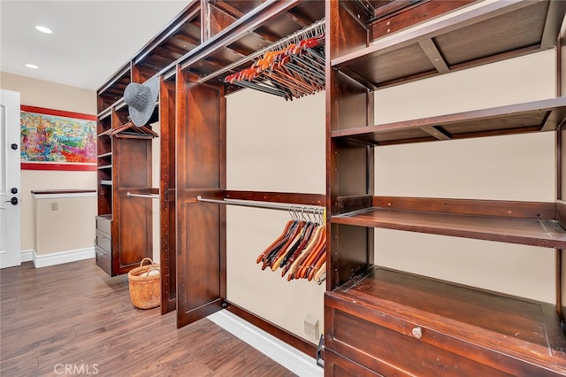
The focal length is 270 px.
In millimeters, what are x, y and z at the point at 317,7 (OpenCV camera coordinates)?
(178, -924, 1388)

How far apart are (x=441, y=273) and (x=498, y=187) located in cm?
45

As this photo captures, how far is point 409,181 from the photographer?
1.35 metres

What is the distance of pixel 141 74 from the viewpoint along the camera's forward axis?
2959 mm

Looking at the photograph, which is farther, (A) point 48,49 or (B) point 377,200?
(A) point 48,49

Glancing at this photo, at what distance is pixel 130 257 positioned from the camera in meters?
3.33

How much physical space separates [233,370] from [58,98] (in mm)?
4763

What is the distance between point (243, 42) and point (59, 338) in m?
2.62

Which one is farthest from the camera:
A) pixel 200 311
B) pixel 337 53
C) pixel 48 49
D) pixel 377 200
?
pixel 48 49

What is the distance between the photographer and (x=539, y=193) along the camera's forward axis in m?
1.05

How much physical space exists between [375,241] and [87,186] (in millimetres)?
4933

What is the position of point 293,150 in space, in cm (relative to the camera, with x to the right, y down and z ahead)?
(7, -26, 186)

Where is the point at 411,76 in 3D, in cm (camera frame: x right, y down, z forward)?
(62, -54, 132)

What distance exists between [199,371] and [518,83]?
7.66 ft

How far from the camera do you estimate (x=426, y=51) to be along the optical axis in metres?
1.05

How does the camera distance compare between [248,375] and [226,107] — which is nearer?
[248,375]

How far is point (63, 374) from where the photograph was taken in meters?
1.76

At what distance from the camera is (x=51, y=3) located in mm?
2328

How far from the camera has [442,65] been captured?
3.80ft

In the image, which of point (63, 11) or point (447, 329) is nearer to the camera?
point (447, 329)

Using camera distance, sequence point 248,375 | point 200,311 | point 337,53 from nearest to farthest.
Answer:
1. point 337,53
2. point 248,375
3. point 200,311

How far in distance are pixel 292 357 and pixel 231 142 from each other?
66.4 inches

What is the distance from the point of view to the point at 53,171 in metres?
4.24
